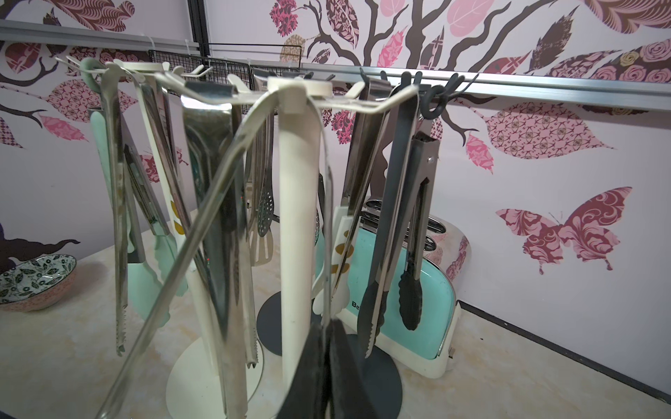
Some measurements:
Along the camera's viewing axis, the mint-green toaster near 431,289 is 33.3 cm out.
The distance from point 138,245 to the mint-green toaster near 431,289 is 35.8 cm.
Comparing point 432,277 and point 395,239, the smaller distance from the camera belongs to point 395,239.
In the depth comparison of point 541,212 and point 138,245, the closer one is point 138,245.
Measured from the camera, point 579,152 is 38.3 cm away.
